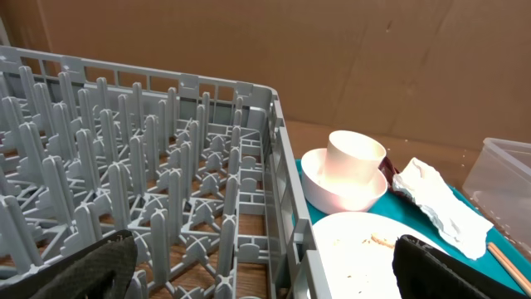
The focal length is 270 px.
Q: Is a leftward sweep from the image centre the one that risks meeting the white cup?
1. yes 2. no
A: 2. no
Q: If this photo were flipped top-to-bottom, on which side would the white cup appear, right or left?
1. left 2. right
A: 2. right
